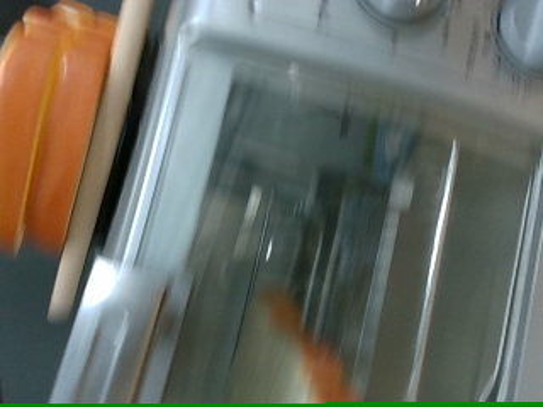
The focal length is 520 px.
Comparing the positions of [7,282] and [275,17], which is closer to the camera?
[275,17]

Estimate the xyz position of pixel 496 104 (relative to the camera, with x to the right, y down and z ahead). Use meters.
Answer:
(0.087, -0.039, 0.210)

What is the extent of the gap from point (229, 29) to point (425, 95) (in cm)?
7.9

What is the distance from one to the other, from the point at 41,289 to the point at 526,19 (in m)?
0.465

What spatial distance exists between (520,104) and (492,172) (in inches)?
1.16

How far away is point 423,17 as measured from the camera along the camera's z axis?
0.200 meters

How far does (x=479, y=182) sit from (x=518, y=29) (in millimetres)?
63

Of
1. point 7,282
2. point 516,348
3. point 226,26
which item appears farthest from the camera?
point 7,282

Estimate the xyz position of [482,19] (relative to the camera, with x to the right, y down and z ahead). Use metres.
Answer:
(0.081, -0.073, 0.209)

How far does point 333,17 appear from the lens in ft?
0.643

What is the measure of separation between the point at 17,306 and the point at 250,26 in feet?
1.384

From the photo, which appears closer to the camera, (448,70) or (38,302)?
(448,70)

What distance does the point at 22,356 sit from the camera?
49.6cm

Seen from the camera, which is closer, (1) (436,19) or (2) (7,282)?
(1) (436,19)

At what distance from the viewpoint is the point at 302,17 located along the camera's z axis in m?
0.195

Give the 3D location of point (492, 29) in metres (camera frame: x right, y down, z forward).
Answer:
(0.085, -0.070, 0.210)

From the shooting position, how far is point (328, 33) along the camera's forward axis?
0.196 metres

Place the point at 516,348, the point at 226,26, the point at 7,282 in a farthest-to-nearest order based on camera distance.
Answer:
the point at 7,282, the point at 516,348, the point at 226,26

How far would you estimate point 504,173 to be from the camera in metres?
0.221

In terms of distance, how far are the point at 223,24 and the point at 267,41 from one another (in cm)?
1.7

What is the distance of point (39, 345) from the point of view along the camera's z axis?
50.0 cm

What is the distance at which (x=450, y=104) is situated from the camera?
0.676 ft

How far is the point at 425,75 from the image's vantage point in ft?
0.663
